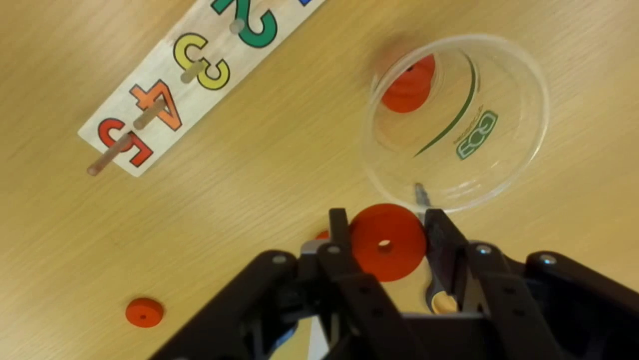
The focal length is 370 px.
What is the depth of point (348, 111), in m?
0.29
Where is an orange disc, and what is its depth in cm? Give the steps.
Position in the image: (387, 230)
Opposite edges: (377, 204), (399, 278)
Apparent size = sqrt((399 - 377)^2 + (278 - 204)^2) = 77 px
Physical size ≈ 3.6 cm
Distance from the camera = focal length * physical size / apparent size = 370 * 3.6 / 77 = 17.3 cm
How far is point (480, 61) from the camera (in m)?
0.28
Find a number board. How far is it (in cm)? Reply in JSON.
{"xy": [200, 40], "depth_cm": 24.7}
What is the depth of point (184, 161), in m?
0.31
